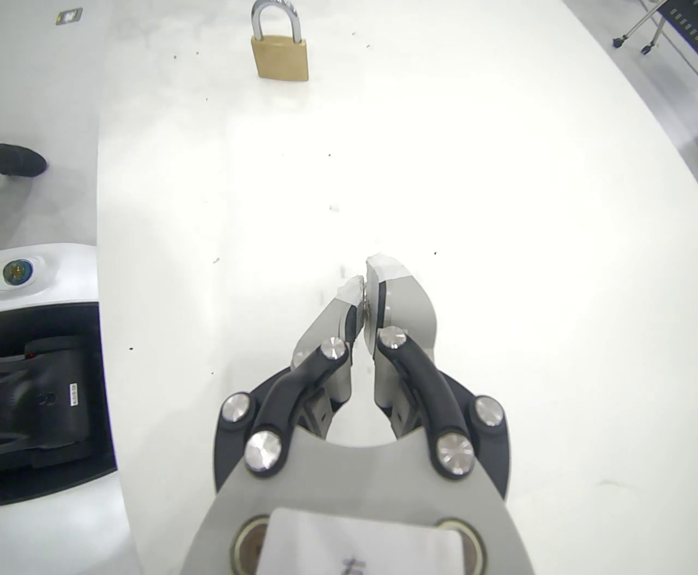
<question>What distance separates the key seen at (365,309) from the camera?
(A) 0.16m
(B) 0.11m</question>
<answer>(B)</answer>
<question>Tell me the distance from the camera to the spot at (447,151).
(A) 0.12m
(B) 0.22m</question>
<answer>(B)</answer>
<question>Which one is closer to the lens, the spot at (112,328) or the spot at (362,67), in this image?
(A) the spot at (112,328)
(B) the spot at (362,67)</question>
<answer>(A)</answer>
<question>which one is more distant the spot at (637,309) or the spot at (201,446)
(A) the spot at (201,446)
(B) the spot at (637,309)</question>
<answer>(B)</answer>
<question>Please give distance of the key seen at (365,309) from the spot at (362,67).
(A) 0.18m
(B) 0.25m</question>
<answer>(B)</answer>
